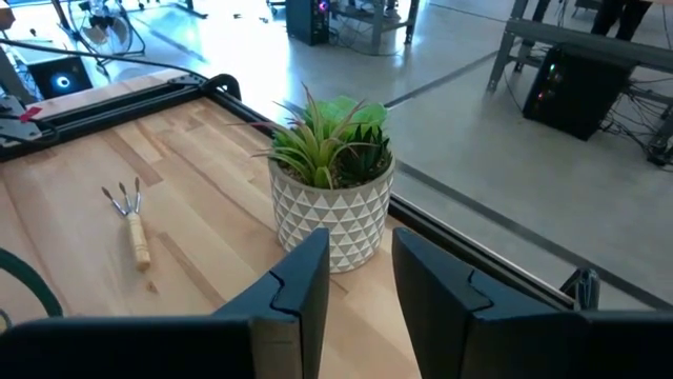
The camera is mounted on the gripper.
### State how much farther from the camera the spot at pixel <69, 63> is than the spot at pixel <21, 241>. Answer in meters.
Approx. 1.4 m.

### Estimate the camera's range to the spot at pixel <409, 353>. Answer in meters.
Approx. 0.3 m.

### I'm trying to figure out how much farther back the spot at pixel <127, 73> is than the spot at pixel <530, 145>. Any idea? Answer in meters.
Approx. 0.5 m.

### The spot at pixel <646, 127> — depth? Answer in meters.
Approx. 2.4 m.

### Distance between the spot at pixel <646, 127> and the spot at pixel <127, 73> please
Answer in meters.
Approx. 3.9 m.

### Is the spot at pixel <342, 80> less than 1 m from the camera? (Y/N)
N.

